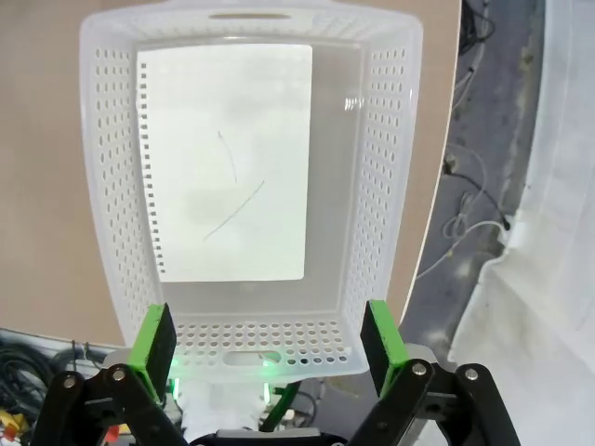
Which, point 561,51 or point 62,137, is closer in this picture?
point 62,137

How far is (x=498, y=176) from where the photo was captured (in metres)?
1.272

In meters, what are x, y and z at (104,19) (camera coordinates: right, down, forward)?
(-0.119, -0.129, 0.154)

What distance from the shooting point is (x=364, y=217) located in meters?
0.277

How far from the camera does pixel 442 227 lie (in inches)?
52.88

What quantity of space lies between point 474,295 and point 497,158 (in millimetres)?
669

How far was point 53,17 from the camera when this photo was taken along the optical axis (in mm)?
192

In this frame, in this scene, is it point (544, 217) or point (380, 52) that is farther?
point (544, 217)

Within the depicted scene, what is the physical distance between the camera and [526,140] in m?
1.196

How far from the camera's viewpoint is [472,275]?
1.463 metres

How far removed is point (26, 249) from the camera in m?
0.276

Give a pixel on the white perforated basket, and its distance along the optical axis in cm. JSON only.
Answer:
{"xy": [386, 186], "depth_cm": 23.3}

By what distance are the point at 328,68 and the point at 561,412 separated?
4.530 feet

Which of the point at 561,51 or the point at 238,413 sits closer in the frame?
the point at 238,413

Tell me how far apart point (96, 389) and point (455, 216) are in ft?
4.750

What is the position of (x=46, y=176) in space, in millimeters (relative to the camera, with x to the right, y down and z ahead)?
(-235, -50, 250)

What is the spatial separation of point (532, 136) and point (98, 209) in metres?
1.574

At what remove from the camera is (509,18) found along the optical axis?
0.993 metres
